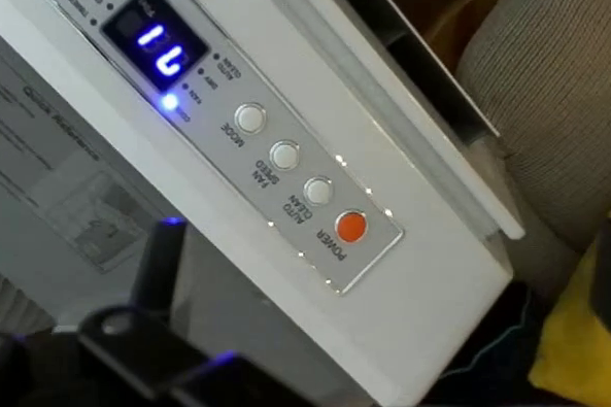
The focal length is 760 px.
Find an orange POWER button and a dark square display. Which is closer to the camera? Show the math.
Orange POWER button: at (352, 224), depth ≈ 37.9 cm
Dark square display: at (146, 28), depth ≈ 34.0 cm
Comparison: 34.0 < 37.9
Closer to the camera: dark square display
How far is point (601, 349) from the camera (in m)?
0.669
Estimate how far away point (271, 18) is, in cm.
35.2
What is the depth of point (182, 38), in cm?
34.4
